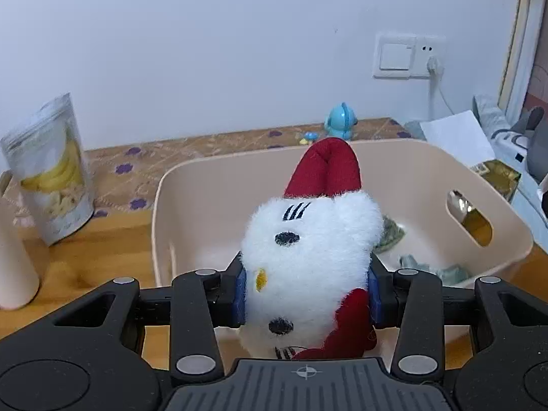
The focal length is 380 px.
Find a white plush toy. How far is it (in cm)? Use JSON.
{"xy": [307, 245], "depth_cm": 11.5}
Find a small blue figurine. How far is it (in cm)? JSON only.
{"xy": [340, 122], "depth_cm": 60.7}
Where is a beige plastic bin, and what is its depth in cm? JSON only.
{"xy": [206, 202], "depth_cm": 35.4}
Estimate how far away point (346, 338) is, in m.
0.109
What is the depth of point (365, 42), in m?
0.655
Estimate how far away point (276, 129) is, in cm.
67.0
